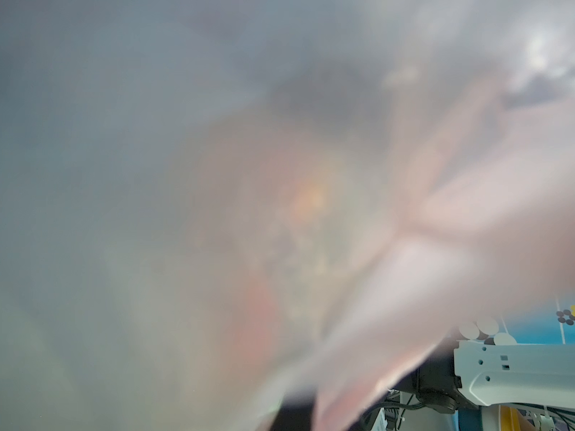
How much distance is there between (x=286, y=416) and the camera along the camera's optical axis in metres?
0.064

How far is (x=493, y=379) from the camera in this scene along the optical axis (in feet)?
1.050

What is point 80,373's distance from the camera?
186 millimetres

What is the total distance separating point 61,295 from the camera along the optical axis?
18.5 centimetres

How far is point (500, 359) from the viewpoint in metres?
0.325

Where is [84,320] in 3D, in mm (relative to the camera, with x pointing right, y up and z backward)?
(-140, -68, -191)

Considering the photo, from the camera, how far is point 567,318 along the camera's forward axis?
19.56 inches

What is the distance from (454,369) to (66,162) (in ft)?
1.695

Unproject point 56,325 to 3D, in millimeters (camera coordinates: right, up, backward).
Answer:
(-149, -67, -182)

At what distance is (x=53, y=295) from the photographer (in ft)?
0.601

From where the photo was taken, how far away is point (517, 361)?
311 mm

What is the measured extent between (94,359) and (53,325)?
0.112 feet

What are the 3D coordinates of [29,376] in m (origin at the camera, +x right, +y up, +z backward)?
(-0.154, -0.090, -0.172)

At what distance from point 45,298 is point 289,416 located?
19.5cm

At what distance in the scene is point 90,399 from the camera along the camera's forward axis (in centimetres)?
18.8

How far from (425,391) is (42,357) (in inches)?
17.98
